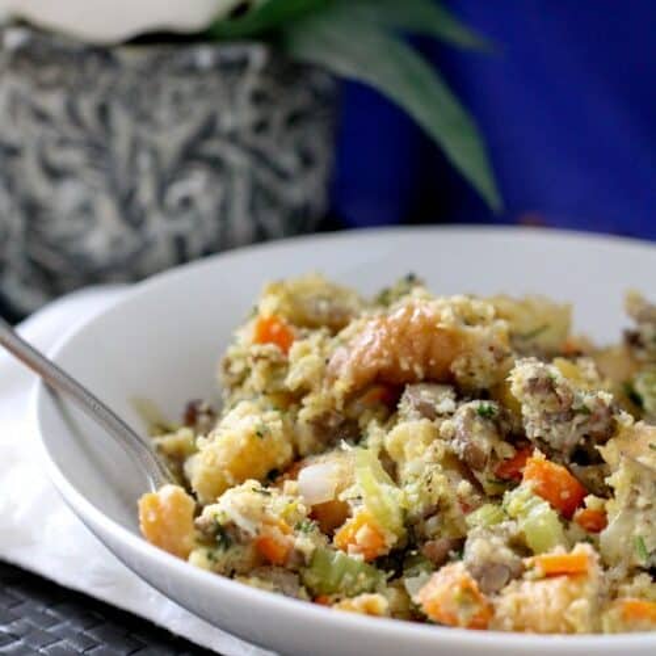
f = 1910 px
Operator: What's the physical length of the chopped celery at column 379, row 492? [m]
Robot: close to 0.022 m
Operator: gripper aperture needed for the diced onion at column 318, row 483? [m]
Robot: It measures about 0.010 m.
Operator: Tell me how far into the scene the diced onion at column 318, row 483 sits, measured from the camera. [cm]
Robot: Its depth is about 44.9 cm.
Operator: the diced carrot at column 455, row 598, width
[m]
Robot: 0.012 m, roughly.
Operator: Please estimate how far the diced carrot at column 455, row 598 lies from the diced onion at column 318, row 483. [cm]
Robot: I get 6.1 cm.
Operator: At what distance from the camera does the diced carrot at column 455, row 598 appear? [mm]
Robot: I'd say 400 mm.
